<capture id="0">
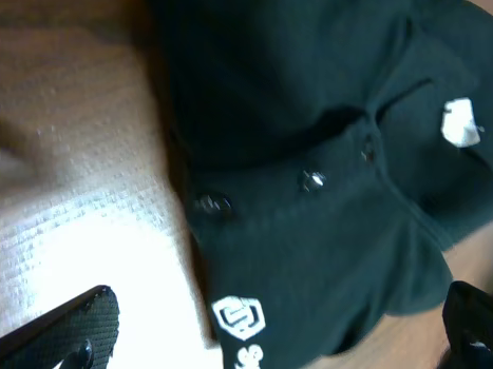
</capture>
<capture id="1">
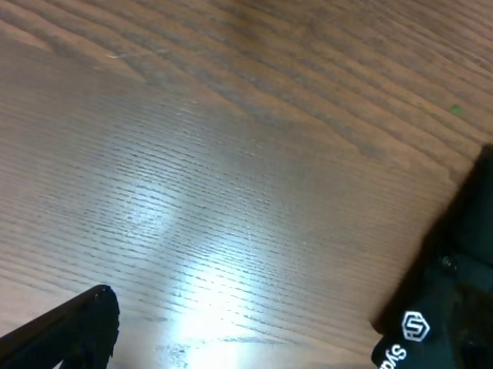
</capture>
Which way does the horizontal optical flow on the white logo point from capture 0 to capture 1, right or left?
right
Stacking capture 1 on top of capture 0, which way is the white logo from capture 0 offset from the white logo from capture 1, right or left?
left
